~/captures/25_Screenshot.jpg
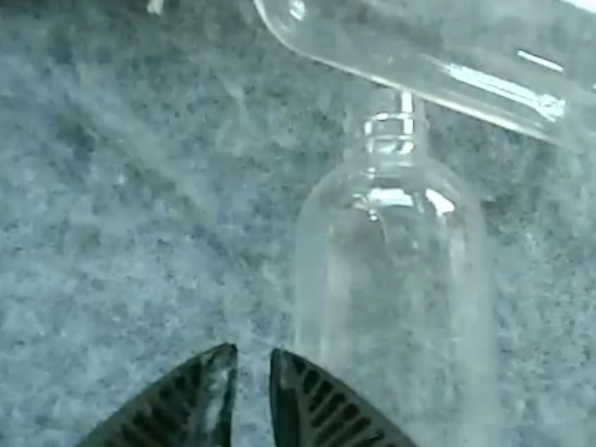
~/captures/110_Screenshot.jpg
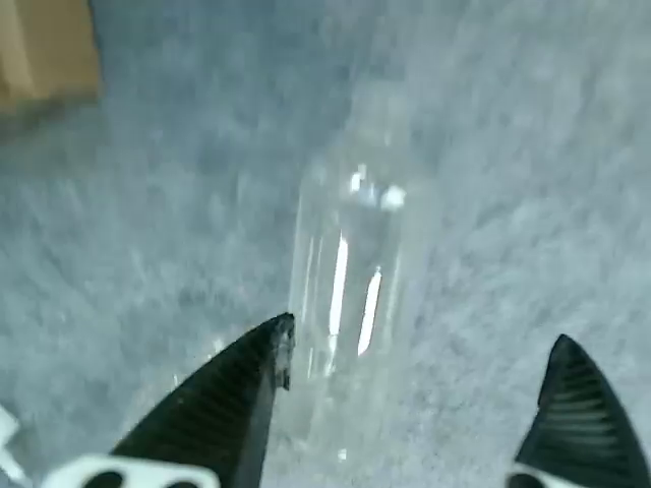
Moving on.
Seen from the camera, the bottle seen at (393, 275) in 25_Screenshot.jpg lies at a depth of 166 mm.
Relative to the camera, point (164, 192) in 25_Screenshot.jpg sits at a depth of 161 mm.
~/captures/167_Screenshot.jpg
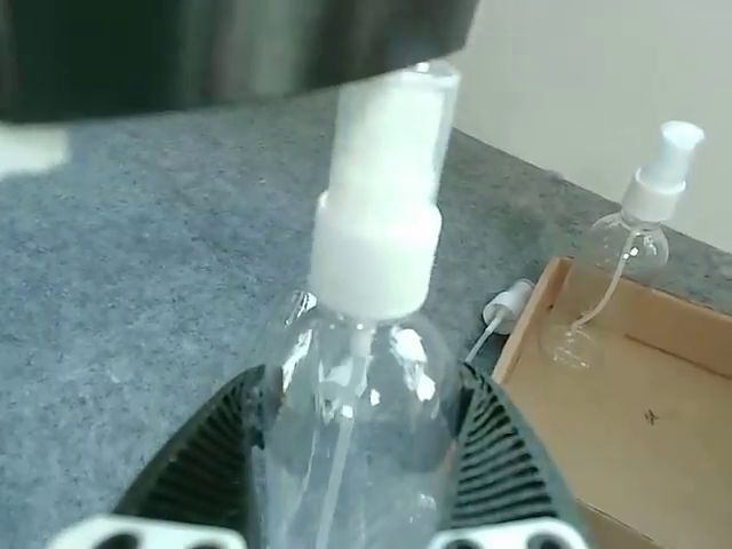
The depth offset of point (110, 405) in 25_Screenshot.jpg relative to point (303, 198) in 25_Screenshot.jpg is -23 mm.
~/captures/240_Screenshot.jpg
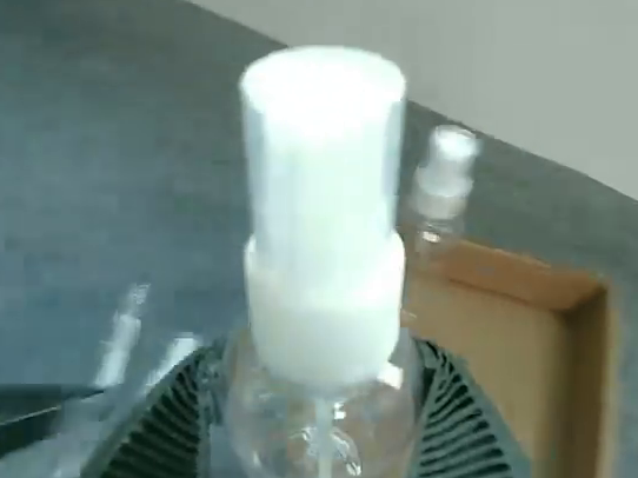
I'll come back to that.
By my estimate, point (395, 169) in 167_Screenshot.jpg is 86 mm from the camera.
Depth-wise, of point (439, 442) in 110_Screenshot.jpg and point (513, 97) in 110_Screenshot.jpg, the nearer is point (513, 97) in 110_Screenshot.jpg.
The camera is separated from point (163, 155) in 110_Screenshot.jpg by 154 mm.
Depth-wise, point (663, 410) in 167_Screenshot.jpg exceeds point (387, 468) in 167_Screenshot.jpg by 183 mm.
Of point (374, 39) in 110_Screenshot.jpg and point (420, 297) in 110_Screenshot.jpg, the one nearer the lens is point (374, 39) in 110_Screenshot.jpg.
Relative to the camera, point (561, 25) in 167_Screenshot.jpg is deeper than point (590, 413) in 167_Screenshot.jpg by 141 mm.
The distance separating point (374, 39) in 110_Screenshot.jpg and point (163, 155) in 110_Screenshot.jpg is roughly 78 mm.
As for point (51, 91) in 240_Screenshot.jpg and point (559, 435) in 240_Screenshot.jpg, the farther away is point (51, 91) in 240_Screenshot.jpg.
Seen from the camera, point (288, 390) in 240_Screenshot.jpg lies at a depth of 105 mm.
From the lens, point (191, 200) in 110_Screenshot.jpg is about 159 mm away.
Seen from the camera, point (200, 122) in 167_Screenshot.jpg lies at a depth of 514 mm.
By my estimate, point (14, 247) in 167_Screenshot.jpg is 358 mm from the camera.
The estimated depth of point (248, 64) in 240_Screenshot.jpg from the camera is 496 mm.
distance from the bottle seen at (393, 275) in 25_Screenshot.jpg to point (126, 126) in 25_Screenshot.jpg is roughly 79 mm
